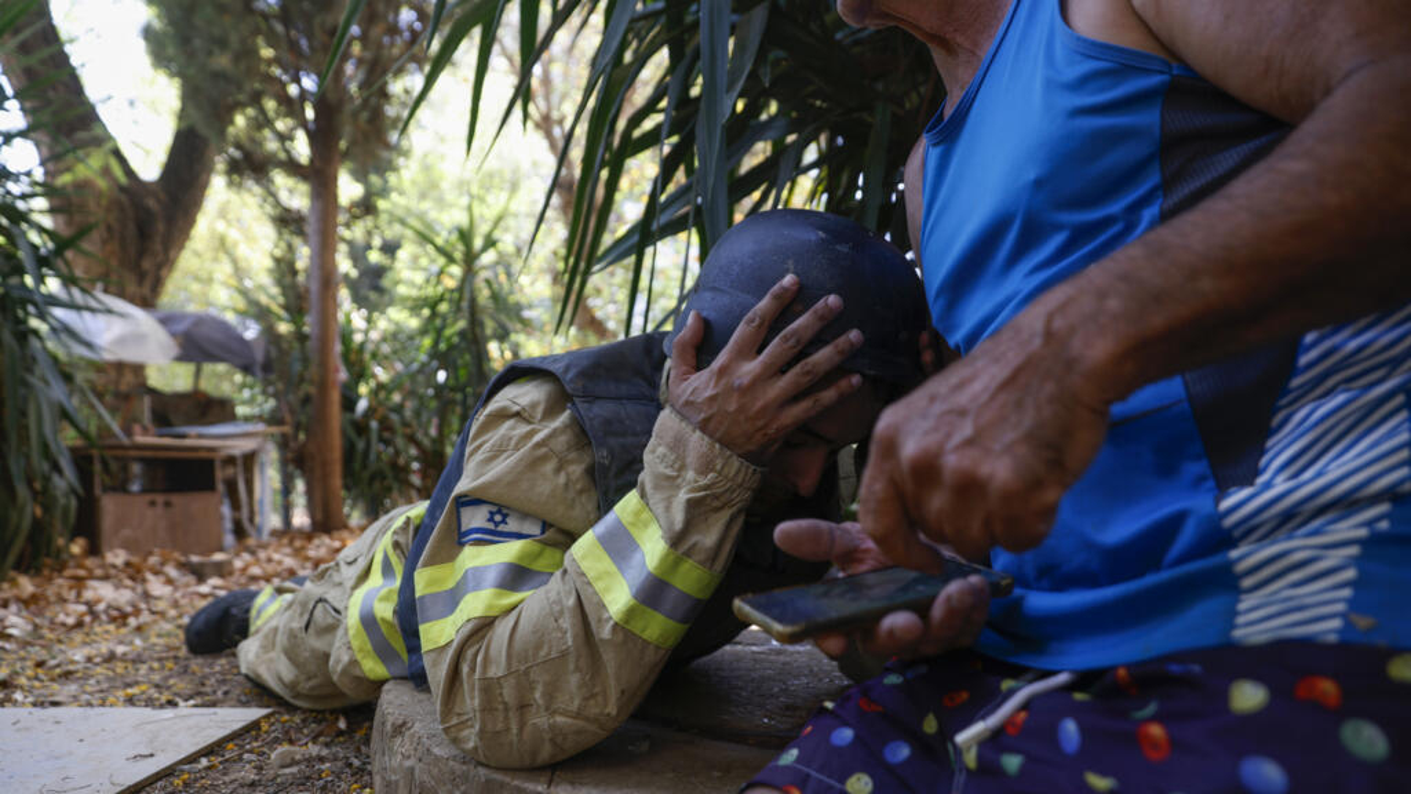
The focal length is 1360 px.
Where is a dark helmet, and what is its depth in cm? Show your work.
Pixel: (820, 277)
Endpoints: (702, 266), (928, 314)
Apparent size = √((928 − 702)² + (314 − 266)²) = 231 px
Physical size ≈ 25.0 cm
Depth = focal length × physical size / apparent size = 1360 × 25.0 / 231 = 147.2 cm
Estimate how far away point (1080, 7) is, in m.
1.102
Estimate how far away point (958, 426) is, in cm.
91.9
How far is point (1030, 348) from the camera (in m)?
0.913
